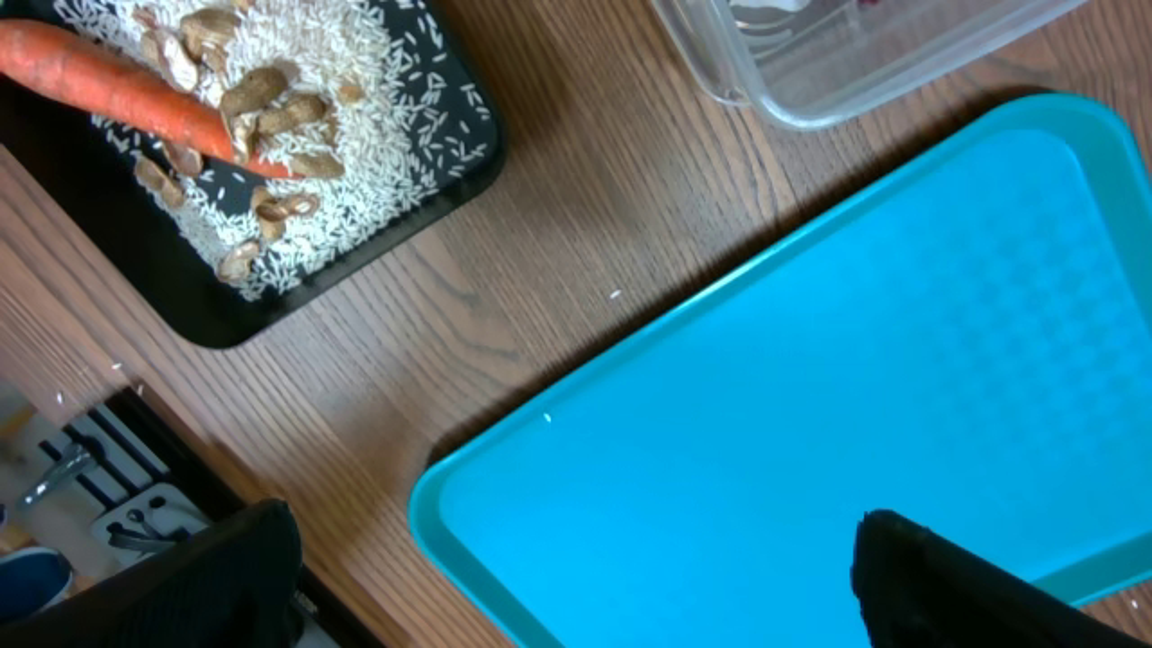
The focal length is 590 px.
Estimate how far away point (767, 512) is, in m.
0.351
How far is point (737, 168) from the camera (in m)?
0.282
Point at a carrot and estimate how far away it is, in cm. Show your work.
Position in the image: (62, 65)
Opposite edges: (108, 115), (128, 59)
Apparent size = sqrt((128 - 108)^2 + (115 - 59)^2) = 59 px
Real size: about 2.6 cm
Distance = focal length * real size / apparent size = 590 * 2.6 / 59 = 26.0 cm
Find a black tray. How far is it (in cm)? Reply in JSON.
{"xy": [49, 135], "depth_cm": 27.3}
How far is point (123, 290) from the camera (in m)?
0.309
